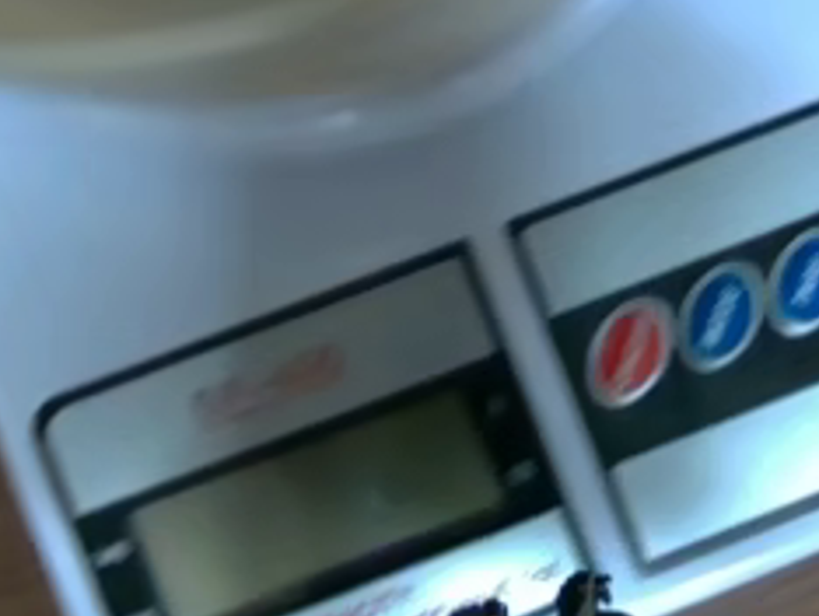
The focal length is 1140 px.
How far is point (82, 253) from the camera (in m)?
0.16
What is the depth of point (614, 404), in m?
0.17
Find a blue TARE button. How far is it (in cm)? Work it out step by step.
Position in the image: (813, 271)
Opposite edges: (812, 229), (812, 330)
Apparent size = 330 − 229 = 101 px
True size ≈ 1.5 cm
Depth = focal length × true size / apparent size = 1140 × 1.5 / 101 = 16.9 cm
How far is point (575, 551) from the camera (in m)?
0.16
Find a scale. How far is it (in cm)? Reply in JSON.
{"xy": [628, 330], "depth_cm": 16.5}
